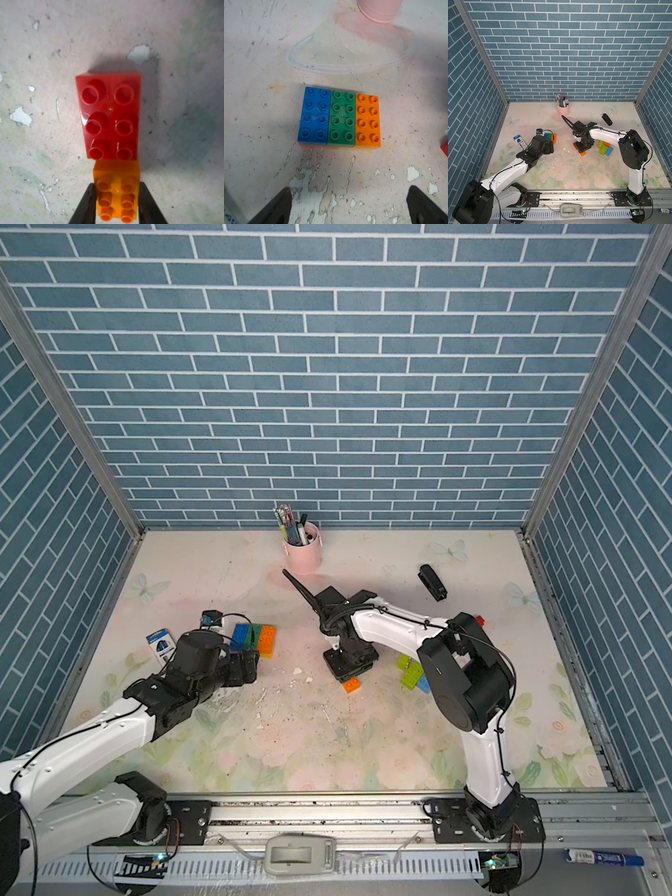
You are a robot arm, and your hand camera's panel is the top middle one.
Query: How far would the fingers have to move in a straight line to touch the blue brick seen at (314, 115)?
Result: 9.0 cm
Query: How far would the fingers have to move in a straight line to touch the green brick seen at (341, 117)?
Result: 8.4 cm
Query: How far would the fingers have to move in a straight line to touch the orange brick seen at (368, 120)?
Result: 8.8 cm
